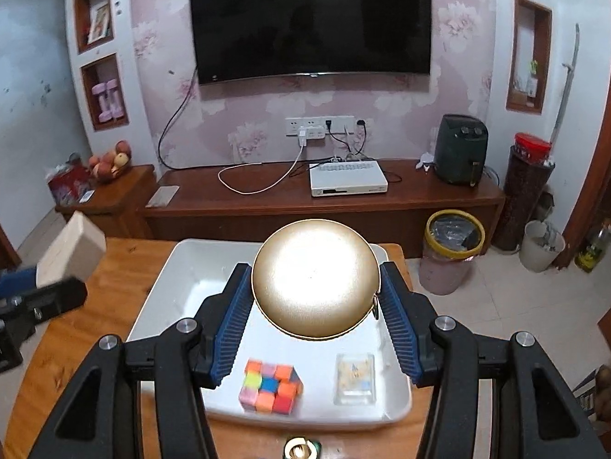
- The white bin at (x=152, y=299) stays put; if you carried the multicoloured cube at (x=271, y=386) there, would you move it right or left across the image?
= left
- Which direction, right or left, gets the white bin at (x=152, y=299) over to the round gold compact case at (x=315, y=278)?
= right
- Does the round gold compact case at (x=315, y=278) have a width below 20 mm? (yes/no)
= No.
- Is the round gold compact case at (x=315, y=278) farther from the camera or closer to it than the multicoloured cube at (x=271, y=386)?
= closer
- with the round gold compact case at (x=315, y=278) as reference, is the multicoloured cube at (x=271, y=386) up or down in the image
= down
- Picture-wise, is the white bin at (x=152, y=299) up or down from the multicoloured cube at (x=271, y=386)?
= up
